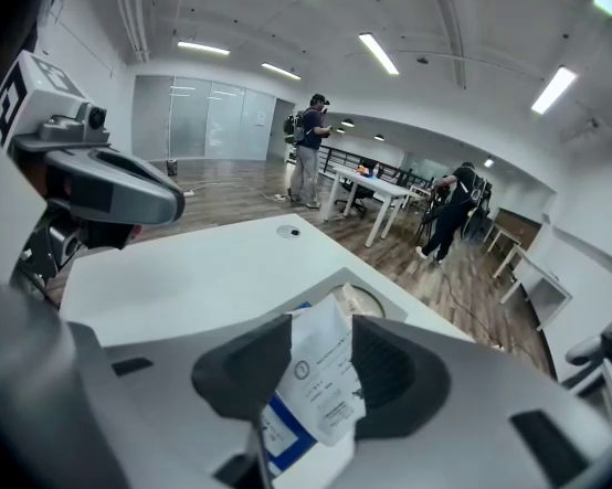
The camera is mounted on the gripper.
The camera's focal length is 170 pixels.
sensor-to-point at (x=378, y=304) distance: 0.21 meters.
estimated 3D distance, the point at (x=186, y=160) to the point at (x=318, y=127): 4.01 meters.
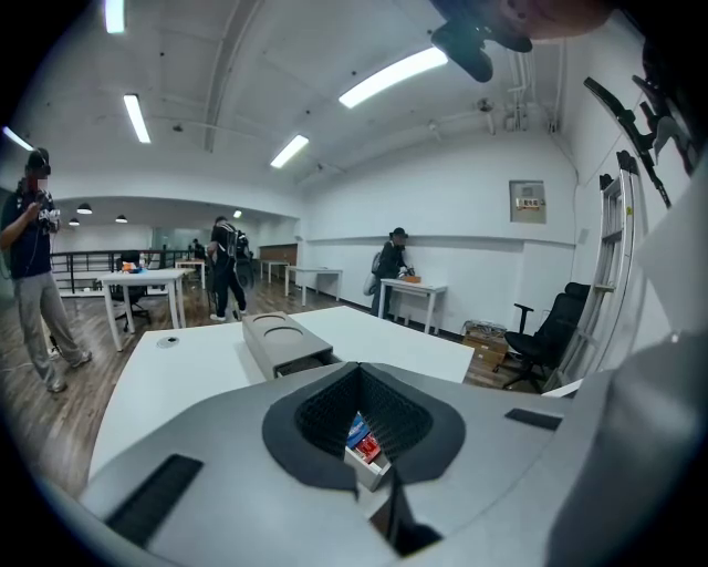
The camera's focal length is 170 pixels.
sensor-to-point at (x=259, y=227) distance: 5.56 meters.
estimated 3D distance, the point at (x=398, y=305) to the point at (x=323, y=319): 2.37 meters.
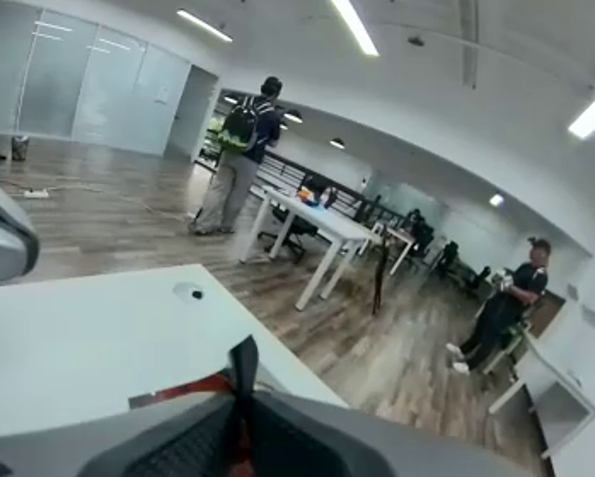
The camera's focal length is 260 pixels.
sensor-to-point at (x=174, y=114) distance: 5.11 meters.
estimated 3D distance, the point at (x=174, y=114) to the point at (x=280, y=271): 4.75 meters.
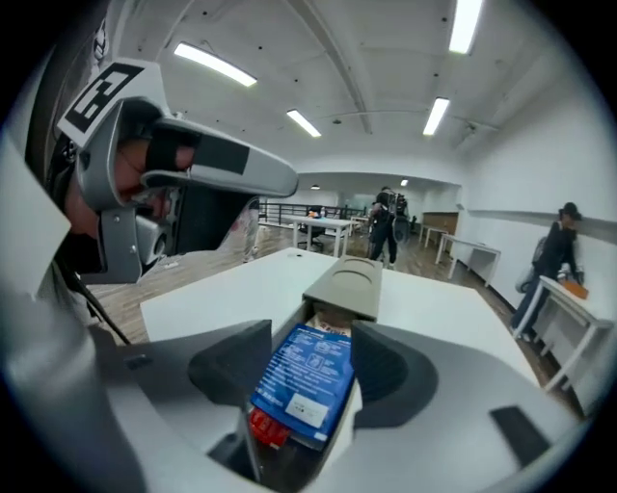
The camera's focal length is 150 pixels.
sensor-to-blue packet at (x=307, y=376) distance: 0.13 meters.
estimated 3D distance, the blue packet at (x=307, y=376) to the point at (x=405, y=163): 4.79 meters.
